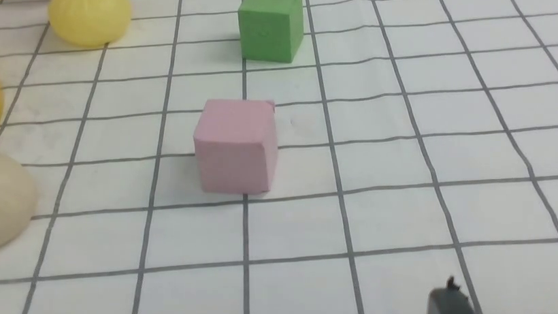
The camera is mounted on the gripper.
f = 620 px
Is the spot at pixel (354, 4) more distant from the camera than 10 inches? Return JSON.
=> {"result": true}
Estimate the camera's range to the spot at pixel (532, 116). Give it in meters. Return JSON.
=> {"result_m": 0.342}
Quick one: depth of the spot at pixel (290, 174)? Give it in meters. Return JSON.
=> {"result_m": 0.322}
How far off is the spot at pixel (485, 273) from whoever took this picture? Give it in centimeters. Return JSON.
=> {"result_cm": 26.4}
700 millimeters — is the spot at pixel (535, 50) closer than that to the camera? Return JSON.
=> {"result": true}
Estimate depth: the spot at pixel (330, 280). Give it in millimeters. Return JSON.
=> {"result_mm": 267}
